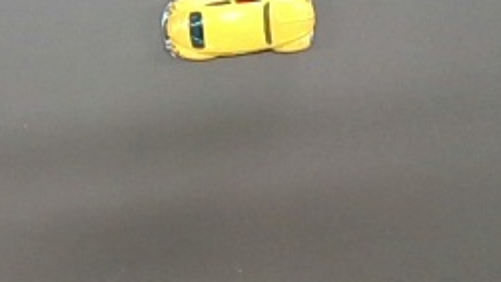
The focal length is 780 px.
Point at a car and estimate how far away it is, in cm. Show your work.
Position in the image: (240, 23)
Edges: (162, 30), (315, 16)
Span in the image = sqrt((315 - 162)^2 + (30 - 16)^2) = 154 px
True span: about 10.9 cm
Depth = focal length * true span / span in the image = 780 * 10.9 / 154 = 55.2 cm
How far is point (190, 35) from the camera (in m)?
0.553
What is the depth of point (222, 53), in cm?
56.0
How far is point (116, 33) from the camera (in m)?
0.576
